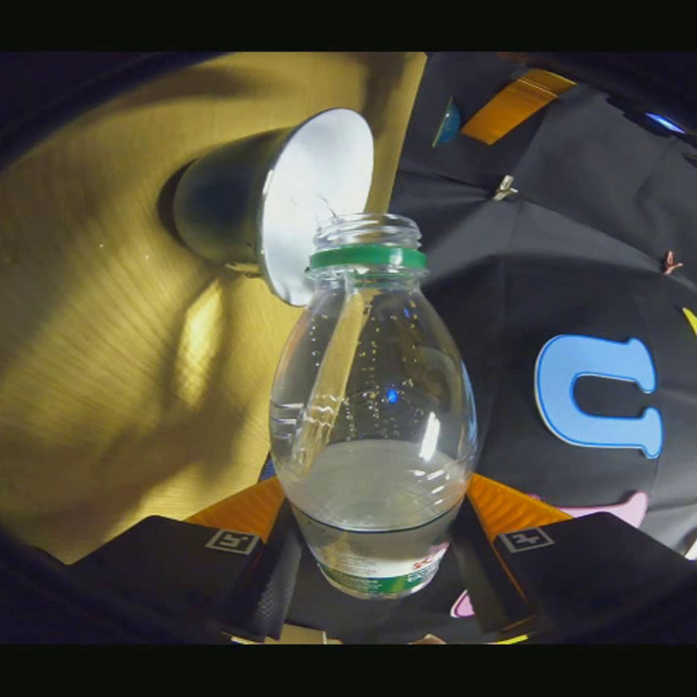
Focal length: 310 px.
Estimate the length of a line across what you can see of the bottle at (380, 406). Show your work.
True size ≈ 6.0 cm
Endpoints: (270, 406), (473, 406)
Apparent size = 473 − 270 = 203 px
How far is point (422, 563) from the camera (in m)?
0.09
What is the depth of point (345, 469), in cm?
7.8
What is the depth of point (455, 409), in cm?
8.3
